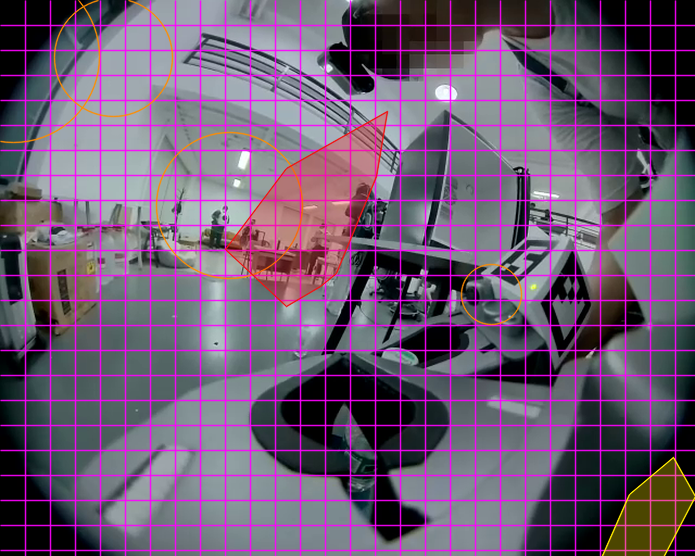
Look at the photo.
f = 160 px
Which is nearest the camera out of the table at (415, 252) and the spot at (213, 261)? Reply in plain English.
The table at (415, 252).
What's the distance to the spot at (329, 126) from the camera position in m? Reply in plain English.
The depth is 2.27 meters.
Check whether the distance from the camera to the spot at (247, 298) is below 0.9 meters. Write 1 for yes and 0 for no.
0
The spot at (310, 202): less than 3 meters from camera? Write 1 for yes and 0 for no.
0
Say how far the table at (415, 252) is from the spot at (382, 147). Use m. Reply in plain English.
About 4.42 meters, straight-line.
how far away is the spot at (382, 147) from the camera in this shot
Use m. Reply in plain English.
It's roughly 3.34 meters from the lens.
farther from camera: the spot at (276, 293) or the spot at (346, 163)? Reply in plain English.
Farther: the spot at (346, 163)
